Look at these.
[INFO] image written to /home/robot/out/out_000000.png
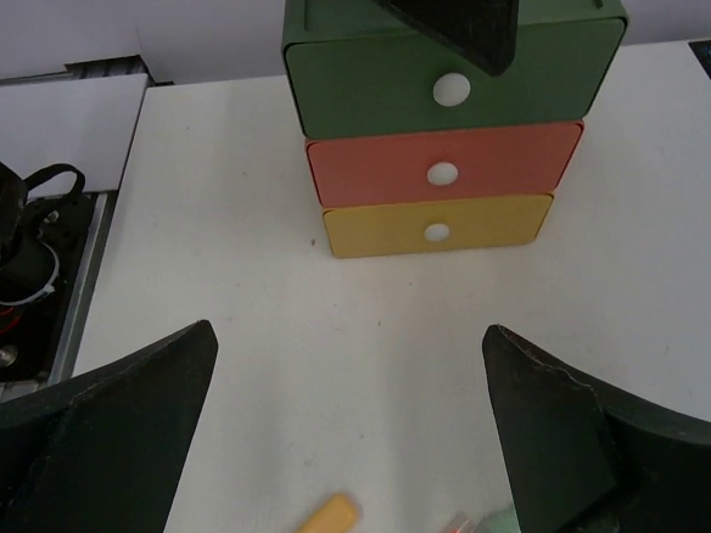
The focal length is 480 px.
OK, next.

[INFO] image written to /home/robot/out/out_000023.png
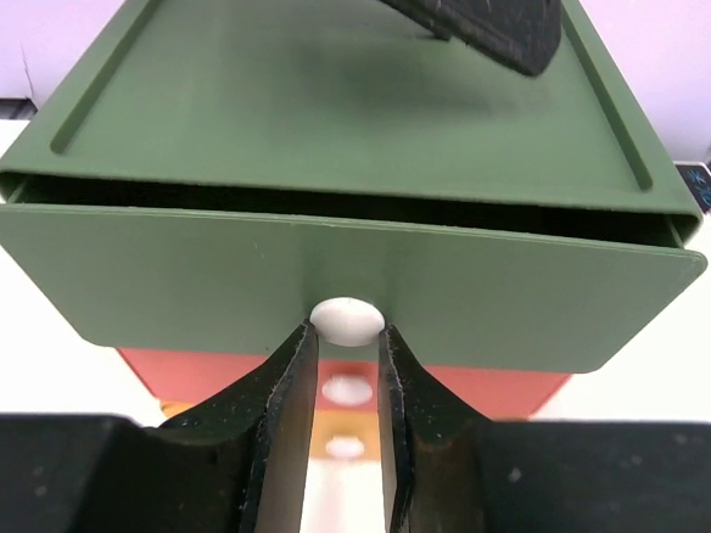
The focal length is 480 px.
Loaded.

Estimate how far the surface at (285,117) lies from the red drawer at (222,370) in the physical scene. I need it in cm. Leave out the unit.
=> 10.3
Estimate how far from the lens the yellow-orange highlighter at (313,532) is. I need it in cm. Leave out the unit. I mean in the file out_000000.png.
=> 31.6
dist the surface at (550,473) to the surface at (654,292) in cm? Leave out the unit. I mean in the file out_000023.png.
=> 12.7
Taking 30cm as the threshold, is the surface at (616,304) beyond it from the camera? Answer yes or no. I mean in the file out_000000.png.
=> yes
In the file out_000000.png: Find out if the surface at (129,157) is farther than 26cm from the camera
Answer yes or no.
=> yes
